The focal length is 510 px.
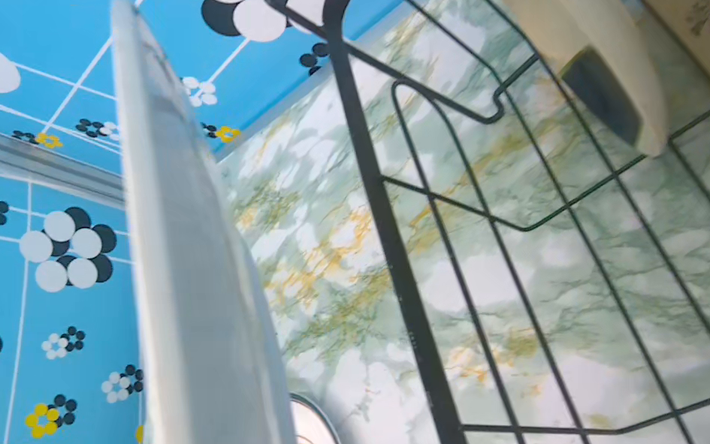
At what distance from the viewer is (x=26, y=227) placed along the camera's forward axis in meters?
0.68

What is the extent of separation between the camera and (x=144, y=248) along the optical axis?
55 millimetres

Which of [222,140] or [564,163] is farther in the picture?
[222,140]

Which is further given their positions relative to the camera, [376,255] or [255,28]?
[255,28]

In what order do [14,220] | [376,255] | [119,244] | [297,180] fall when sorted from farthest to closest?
1. [119,244]
2. [14,220]
3. [297,180]
4. [376,255]

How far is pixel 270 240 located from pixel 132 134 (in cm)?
48.3

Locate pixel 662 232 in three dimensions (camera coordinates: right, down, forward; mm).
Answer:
(158, 9, 301)

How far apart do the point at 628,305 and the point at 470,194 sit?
0.13 meters

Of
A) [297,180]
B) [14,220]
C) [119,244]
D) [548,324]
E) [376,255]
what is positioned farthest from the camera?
[119,244]

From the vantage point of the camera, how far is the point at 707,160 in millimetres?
300

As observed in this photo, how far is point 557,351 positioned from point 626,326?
0.04 m

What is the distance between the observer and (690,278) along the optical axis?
28.6cm

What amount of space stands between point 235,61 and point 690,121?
17.33 inches

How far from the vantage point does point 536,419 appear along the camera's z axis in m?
0.31

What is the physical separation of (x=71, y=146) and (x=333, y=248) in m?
0.49

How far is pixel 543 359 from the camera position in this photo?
1.040ft

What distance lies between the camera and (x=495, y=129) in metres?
0.39

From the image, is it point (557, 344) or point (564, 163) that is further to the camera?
point (564, 163)

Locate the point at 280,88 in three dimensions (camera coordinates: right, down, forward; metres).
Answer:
(-0.095, -0.148, 0.636)

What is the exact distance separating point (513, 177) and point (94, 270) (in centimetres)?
63.9

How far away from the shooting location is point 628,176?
323mm

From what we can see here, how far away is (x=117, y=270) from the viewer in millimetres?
765

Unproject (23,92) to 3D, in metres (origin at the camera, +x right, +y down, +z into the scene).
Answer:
(-0.422, -0.154, 0.605)
